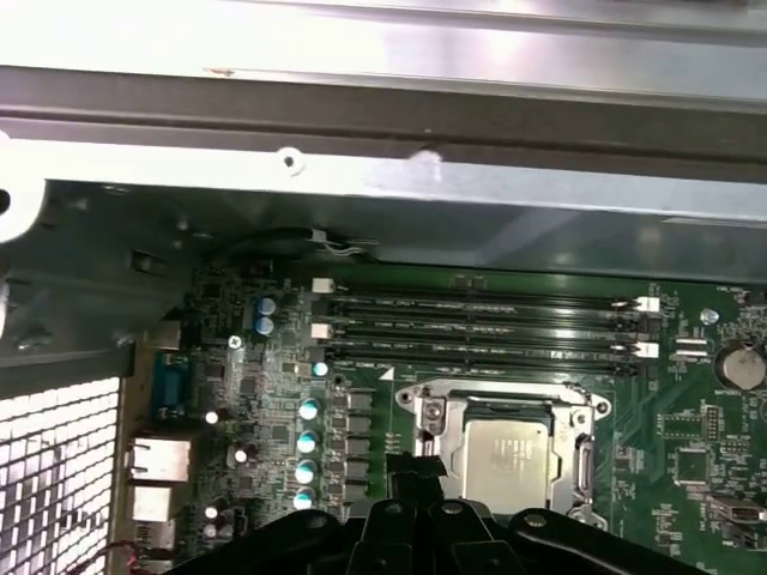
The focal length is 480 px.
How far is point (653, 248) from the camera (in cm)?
16.3
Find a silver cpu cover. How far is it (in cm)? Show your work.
Location: (512, 442)
Edges: (414, 446), (592, 456)
Apparent size = √((592 − 414)² + (456 − 446)²) = 178 px
True size ≈ 8.3 cm
Depth = focal length × true size ÷ apparent size = 480 × 8.3 ÷ 178 = 22.4 cm
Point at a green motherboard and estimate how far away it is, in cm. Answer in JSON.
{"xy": [313, 358], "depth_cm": 20.6}
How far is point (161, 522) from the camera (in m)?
0.203
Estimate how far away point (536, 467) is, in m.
0.215
